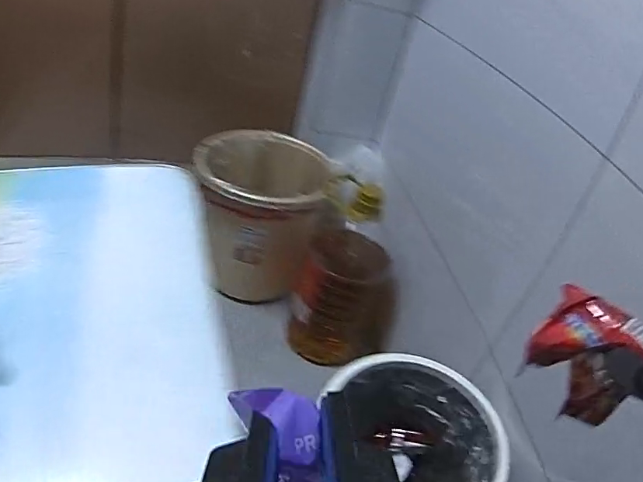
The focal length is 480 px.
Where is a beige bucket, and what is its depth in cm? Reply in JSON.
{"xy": [255, 230], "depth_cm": 83.9}
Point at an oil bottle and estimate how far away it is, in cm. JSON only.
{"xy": [343, 293], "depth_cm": 79.4}
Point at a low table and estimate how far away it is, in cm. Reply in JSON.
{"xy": [90, 300], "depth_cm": 31.8}
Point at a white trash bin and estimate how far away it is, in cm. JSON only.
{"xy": [494, 433], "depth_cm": 54.0}
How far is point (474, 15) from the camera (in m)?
0.619
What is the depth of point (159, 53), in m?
0.966
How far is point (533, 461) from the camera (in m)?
0.485
